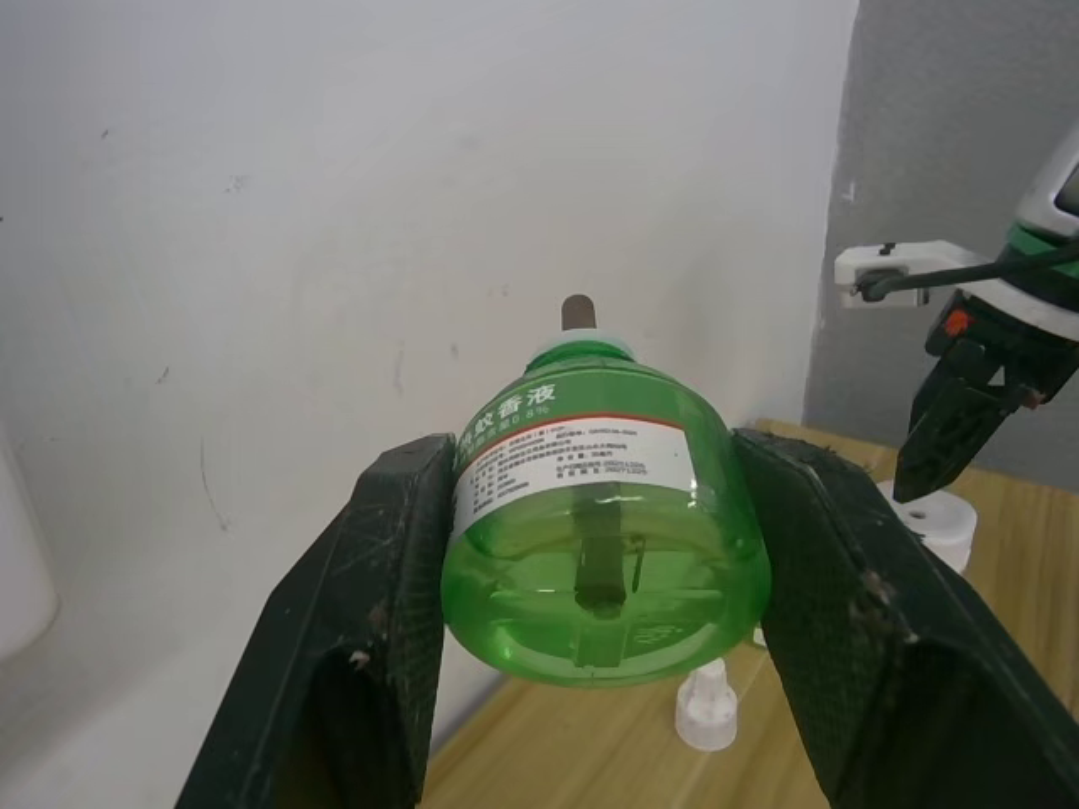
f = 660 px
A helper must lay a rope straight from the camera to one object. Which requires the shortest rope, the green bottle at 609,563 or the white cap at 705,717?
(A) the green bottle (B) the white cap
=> A
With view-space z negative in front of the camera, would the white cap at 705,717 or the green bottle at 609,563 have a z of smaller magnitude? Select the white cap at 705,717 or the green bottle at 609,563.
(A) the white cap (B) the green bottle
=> B
